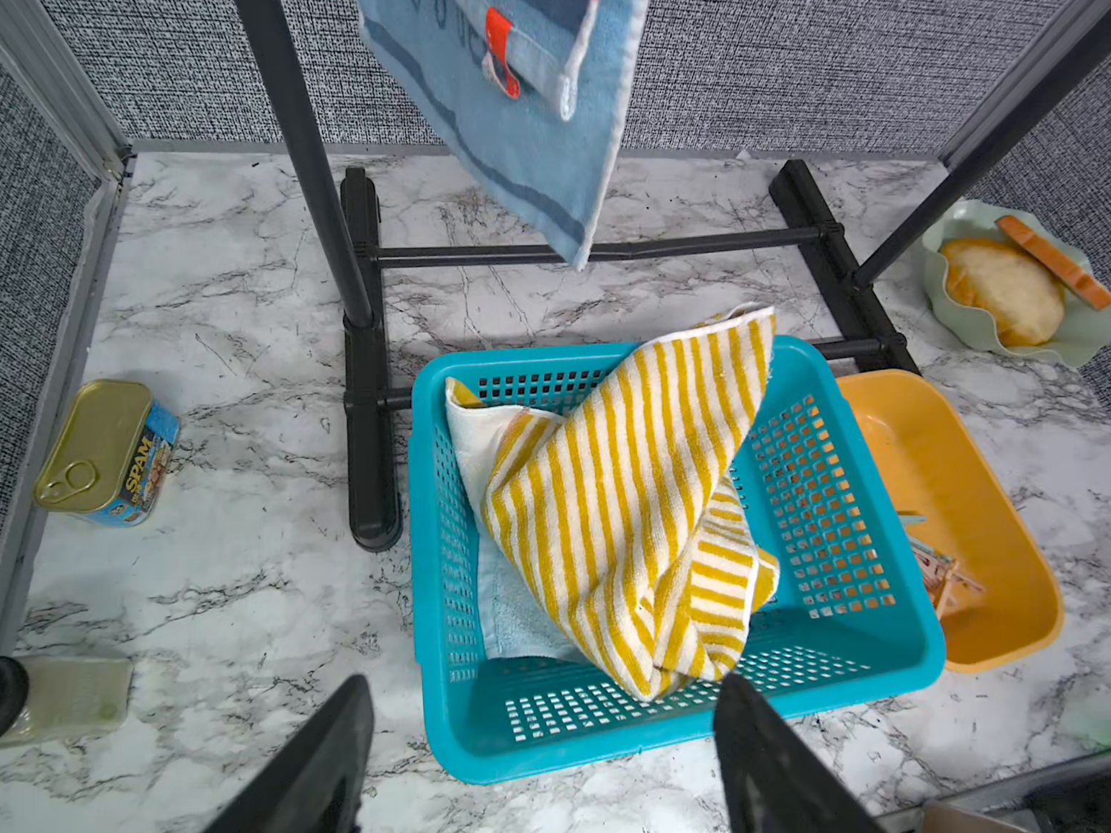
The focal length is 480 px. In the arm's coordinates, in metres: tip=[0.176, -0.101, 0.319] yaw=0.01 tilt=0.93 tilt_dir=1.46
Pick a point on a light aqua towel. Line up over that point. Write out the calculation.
Light aqua towel: at (503, 620)
Where the gripper would land: (476, 679)
Error right in the picture ≈ 0.019 m
Error up in the picture ≈ 0.037 m
Picture right, in the arm's axes = (cos(yaw), sin(yaw)) = (cos(0.01), sin(0.01)) = (1.000, 0.010)
Picture up, in the arm's axes = (-sin(yaw), cos(yaw)) = (-0.010, 1.000)
Move = error right × picture right + error up × picture up = 0.019 × (1.000, 0.010) + 0.037 × (-0.010, 1.000) = (0.019, 0.037) m
New position = tip + move = (0.176, -0.101) + (0.019, 0.037) = (0.195, -0.064) m
Distance to move = √(0.019² + 0.037²) = 0.042 m
Lined up already (within 0.02 m)? 0.042 ≥ 0.02, so no
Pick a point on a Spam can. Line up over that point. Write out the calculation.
Spam can: at (107, 454)
Where the gripper would land: (476, 679)
Error right in the picture ≈ -0.272 m
Error up in the picture ≈ 0.139 m
Picture right, in the arm's axes = (cos(yaw), sin(yaw)) = (cos(0.01), sin(0.01)) = (1.000, 0.010)
Picture up, in the arm's axes = (-sin(yaw), cos(yaw)) = (-0.010, 1.000)
Move = error right × picture right + error up × picture up = -0.272 × (1.000, 0.010) + 0.139 × (-0.010, 1.000) = (-0.273, 0.136) m
New position = tip + move = (0.176, -0.101) + (-0.273, 0.136) = (-0.097, 0.035) m
Distance to move = √((-0.273)² + 0.136²) = 0.305 m
Lined up already (within 0.02 m)? 0.305 ≥ 0.02, so no
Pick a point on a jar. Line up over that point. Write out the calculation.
Jar: at (3, 704)
Where the gripper would land: (476, 679)
Error right in the picture ≈ -0.234 m
Error up in the picture ≈ -0.008 m
Picture right, in the arm's axes = (cos(yaw), sin(yaw)) = (cos(0.01), sin(0.01)) = (1.000, 0.010)
Picture up, in the arm's axes = (-sin(yaw), cos(yaw)) = (-0.010, 1.000)
Move = error right × picture right + error up × picture up = -0.234 × (1.000, 0.010) + (-0.008) × (-0.010, 1.000) = (-0.234, -0.010) m
New position = tip + move = (0.176, -0.101) + (-0.234, -0.010) = (-0.058, -0.111) m
Distance to move = √((-0.234)² + (-0.010)²) = 0.234 m
Lined up already (within 0.02 m)? 0.234 ≥ 0.02, so no
